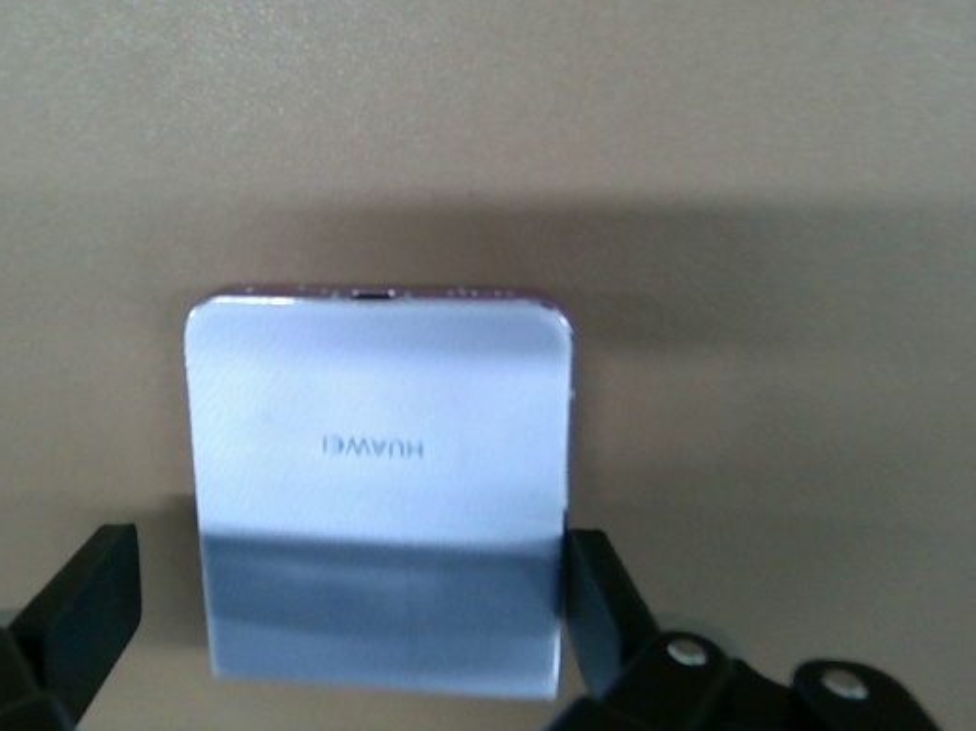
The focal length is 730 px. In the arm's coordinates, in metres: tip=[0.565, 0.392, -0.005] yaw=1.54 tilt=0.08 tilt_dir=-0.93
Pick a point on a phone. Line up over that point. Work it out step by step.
Phone: at (378, 491)
Going straight down, the gripper lands at: (361, 547)
Offset right in the image ≈ 0.007 m
Offset up in the image ≈ 0.023 m
Image right, in the arm's axes = (cos(yaw), sin(yaw)) = (cos(1.54), sin(1.54)) = (0.031, 1.000)
Image up, in the arm's axes = (-sin(yaw), cos(yaw)) = (-1.000, 0.031)
Move = offset right × image right + offset up × image up = 0.007 × (0.031, 1.000) + 0.023 × (-1.000, 0.031) = (-0.023, 0.008) m
Goal = tip + move = (0.565, 0.392) + (-0.023, 0.008) = (0.542, 0.400) m
Distance to move = √((-0.023)² + 0.008²) = 0.024 m
Already lined up (within 0.02 m)? 0.024 ≥ 0.02, so no
